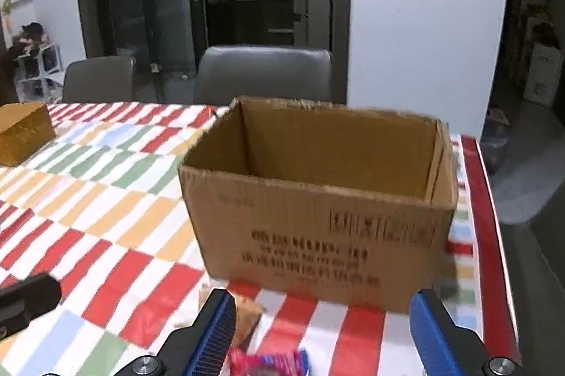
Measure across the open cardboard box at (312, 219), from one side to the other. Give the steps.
True size ≈ 20.2 cm
Edges: (302, 294), (329, 103)
Size in the image = √((329 − 302)² + (294 − 103)²) = 193 px
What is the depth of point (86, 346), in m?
0.289
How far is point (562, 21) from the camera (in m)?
2.532
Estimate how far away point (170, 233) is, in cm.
43.5
